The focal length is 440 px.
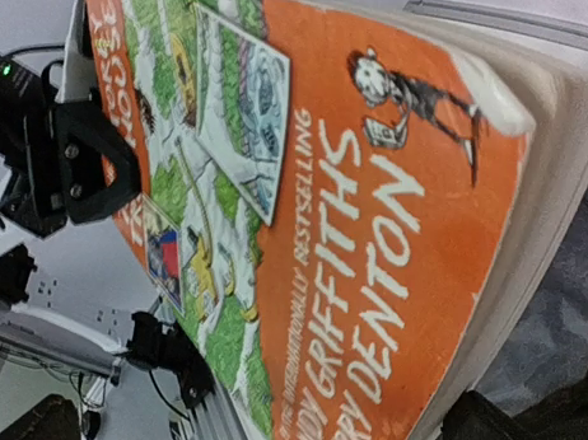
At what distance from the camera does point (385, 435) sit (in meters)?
0.092

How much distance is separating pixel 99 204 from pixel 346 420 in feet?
0.534

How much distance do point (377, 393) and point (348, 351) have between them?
0.011m

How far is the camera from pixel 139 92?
150 mm

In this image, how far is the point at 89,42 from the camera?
20.7 centimetres

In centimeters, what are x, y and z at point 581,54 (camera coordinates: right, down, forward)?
(37.0, -20.5, 45.1)

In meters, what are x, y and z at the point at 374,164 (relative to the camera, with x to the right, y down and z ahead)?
(0.013, -0.009, 0.068)

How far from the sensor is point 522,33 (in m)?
0.542

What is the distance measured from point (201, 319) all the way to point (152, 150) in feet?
0.221

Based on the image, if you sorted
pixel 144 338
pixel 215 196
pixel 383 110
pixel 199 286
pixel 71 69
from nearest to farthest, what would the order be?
pixel 383 110
pixel 215 196
pixel 199 286
pixel 71 69
pixel 144 338

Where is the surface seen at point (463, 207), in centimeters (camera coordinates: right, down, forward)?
(2.3, -0.1, 5.7)

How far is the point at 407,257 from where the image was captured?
69 mm

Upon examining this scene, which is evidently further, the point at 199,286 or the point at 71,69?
the point at 71,69

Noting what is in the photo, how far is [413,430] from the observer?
0.275 ft

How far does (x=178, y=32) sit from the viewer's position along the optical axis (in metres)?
0.108

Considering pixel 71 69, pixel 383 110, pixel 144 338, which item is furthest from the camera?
pixel 144 338

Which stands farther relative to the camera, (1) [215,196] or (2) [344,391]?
(1) [215,196]

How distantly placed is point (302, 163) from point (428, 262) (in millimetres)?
32

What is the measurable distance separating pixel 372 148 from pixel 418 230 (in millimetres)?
15

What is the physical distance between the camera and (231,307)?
0.136 meters

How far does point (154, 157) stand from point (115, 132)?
4.9 cm

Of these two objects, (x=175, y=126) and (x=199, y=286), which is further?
(x=199, y=286)

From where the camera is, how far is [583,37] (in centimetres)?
46.1
